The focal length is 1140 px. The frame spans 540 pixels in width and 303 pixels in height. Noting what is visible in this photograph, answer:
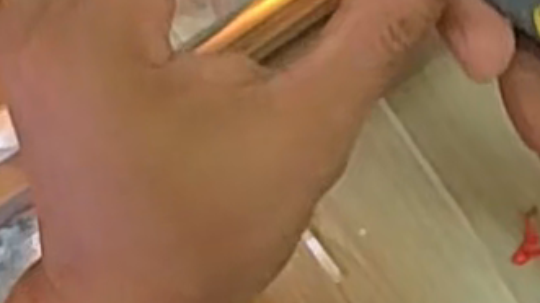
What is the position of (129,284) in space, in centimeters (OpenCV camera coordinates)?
(-3.4, 3.2, 27.9)

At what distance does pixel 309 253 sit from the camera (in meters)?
0.827

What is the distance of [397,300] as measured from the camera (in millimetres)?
826

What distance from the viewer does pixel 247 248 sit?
27.7 centimetres

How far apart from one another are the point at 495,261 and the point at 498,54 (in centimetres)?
56.2

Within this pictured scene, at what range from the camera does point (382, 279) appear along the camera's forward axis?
827 mm

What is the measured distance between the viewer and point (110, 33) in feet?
0.790

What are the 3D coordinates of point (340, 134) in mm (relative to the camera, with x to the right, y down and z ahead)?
(17, -4, 270)

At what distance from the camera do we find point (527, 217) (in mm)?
818

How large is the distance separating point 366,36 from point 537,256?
58.8 centimetres

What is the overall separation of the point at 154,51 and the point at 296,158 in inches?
1.76

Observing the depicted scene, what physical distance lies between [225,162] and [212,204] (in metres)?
0.011

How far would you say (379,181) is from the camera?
823 millimetres

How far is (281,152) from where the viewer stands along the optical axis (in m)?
0.267

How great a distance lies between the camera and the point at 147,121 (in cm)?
25.4

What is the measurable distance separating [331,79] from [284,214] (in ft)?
0.117

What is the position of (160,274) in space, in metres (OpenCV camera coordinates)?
(-0.026, 0.030, 0.277)
